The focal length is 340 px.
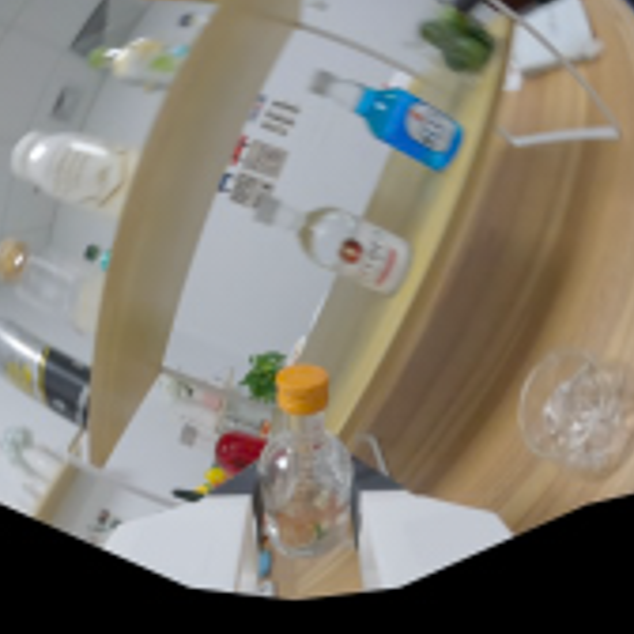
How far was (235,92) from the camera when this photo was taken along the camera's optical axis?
0.214 meters

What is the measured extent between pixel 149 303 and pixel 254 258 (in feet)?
5.951

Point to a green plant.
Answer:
[458, 39]

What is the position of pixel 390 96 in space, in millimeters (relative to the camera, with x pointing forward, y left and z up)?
(164, -47, 133)

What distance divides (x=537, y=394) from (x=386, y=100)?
0.205m

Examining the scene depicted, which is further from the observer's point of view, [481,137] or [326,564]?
[326,564]

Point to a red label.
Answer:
[345,243]

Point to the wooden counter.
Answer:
(628, 258)

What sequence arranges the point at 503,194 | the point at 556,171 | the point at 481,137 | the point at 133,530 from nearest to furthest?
the point at 133,530, the point at 481,137, the point at 556,171, the point at 503,194

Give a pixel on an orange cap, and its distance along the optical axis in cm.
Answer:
(303,386), 9.1 cm

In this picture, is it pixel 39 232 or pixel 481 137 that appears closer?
pixel 481 137

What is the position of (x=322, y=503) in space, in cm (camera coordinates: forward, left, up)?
(9.9, -0.3, -6.4)

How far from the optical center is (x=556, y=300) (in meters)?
0.240

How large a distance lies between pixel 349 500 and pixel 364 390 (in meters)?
0.099

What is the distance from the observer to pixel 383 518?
0.080 m

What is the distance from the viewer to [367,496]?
96 millimetres

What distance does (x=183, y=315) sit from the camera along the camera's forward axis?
2072 millimetres

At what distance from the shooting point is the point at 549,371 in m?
0.166

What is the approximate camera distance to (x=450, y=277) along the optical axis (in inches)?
17.17

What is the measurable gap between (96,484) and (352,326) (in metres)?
1.107

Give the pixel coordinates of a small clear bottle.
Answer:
(303,484)

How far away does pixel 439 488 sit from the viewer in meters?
0.295

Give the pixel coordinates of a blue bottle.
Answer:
(405,122)
